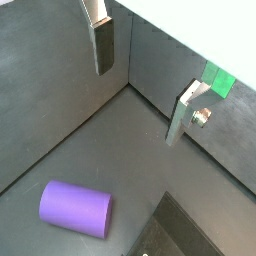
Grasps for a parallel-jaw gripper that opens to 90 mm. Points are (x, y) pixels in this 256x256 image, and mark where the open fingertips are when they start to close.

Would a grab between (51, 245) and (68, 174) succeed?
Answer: Yes

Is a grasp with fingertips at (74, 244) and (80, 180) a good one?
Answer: Yes

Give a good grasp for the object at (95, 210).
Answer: [[70, 241], [85, 183]]

